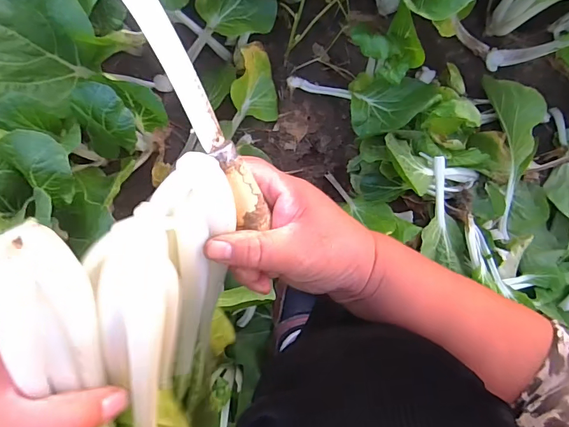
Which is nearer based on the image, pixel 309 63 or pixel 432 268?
pixel 432 268

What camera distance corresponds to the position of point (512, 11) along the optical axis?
53.5 centimetres

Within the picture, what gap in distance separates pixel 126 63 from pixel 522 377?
0.568m

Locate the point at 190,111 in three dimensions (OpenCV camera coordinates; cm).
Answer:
(-4.9, -5.5, 22.6)

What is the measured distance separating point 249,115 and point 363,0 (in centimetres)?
25.3

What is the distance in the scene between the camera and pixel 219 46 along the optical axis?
1.889 ft

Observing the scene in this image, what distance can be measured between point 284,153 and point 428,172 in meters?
0.204

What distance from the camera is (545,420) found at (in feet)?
0.795

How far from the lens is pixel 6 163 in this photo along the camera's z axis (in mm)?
398

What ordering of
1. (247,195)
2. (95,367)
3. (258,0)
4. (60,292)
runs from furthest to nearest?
(258,0) → (247,195) → (95,367) → (60,292)

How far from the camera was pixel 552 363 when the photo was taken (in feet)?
0.882

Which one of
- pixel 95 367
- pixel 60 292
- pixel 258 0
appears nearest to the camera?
pixel 60 292

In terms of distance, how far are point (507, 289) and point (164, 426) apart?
458 mm

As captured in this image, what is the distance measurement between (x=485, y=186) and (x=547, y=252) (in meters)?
0.123

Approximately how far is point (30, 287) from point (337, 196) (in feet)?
1.463

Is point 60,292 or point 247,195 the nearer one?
point 60,292

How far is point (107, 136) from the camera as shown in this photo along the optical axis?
0.433m

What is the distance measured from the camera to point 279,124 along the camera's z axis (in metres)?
0.597

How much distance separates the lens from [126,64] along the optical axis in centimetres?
56.8

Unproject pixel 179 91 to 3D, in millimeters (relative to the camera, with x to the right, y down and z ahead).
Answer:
(-53, -64, 221)

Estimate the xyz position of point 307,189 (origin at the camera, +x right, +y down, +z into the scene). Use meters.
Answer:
(0.016, -0.016, 0.268)

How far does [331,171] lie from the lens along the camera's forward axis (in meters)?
0.596

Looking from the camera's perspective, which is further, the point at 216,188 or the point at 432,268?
the point at 432,268
